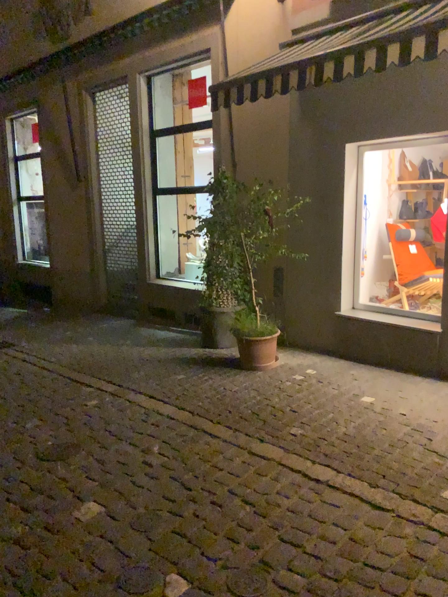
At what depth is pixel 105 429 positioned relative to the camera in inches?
149

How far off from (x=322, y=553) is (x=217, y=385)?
2.36m

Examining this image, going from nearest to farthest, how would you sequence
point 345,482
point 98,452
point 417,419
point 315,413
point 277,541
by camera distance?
point 277,541, point 345,482, point 98,452, point 417,419, point 315,413

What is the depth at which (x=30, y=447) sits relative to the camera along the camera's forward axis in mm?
3496

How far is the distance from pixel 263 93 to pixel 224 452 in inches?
111

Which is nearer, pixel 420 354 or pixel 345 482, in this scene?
pixel 345 482

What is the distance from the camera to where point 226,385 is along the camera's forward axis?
4621mm

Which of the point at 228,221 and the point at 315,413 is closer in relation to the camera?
the point at 315,413

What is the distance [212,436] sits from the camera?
3633mm

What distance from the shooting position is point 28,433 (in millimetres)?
3727

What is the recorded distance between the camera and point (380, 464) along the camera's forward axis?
3.12 m

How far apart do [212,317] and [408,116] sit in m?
2.62

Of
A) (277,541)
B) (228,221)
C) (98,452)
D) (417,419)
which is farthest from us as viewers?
(228,221)

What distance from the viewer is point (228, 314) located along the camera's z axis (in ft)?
16.4

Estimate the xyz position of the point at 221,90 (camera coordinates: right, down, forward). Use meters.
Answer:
(-0.01, -1.81, 4.48)

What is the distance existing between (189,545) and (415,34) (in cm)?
330

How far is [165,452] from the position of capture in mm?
3406

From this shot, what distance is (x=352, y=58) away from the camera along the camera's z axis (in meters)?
3.43

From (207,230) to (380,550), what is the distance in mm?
3018

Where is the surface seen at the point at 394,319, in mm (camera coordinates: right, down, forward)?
(1684, 271, 4879)

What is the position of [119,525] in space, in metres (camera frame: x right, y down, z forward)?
(-0.55, 1.23, 2.62)

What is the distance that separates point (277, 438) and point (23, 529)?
1732 millimetres
